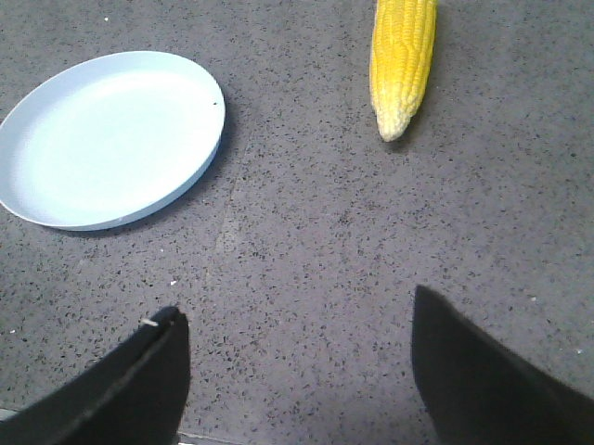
> how much to nudge the hand left or right for the corn
a. 7.5 cm left
b. 7.5 cm right
b
> Please say distance from gripper finger tip until the plate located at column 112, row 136.
a. 18.6 cm
b. 54.1 cm
c. 31.7 cm
d. 92.4 cm
c
> How much more forward travel do the fingers need to be level with the corn?
a. 39.3 cm
b. 17.7 cm
c. 26.4 cm
c
